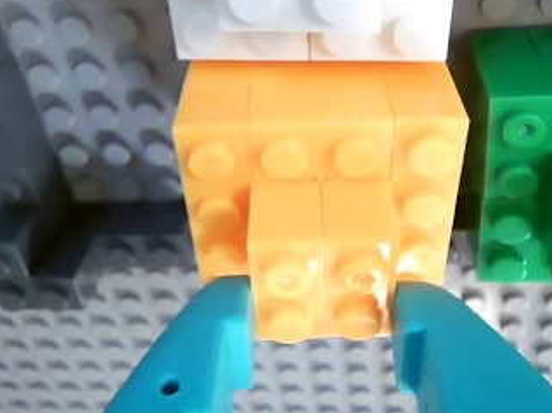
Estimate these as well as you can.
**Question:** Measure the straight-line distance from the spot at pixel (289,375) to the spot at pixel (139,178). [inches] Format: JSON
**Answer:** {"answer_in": 2.3}

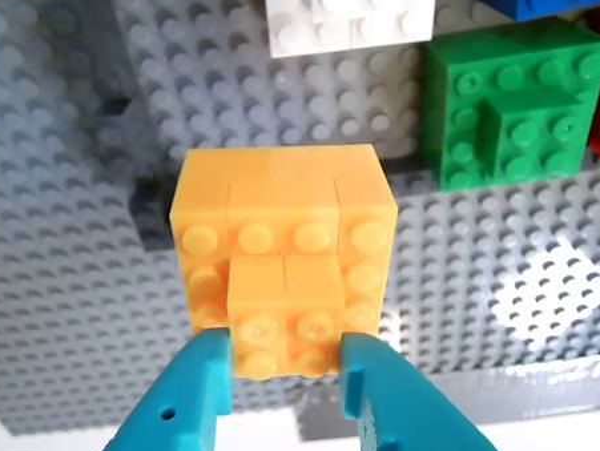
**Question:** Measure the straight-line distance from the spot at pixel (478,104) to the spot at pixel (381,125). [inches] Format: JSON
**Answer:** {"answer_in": 1.0}

